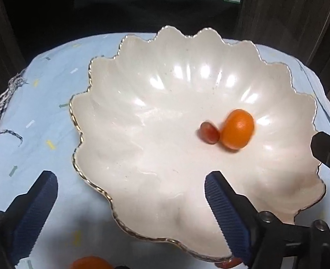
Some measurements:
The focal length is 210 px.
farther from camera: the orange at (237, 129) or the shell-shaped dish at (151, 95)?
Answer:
the shell-shaped dish
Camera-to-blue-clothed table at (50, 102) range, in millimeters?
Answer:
261 millimeters
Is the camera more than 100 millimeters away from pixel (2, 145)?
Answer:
yes
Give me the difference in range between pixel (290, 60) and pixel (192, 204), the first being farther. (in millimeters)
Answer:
157 millimeters
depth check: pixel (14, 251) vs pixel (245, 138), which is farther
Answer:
pixel (245, 138)
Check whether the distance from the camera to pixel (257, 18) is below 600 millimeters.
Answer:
yes
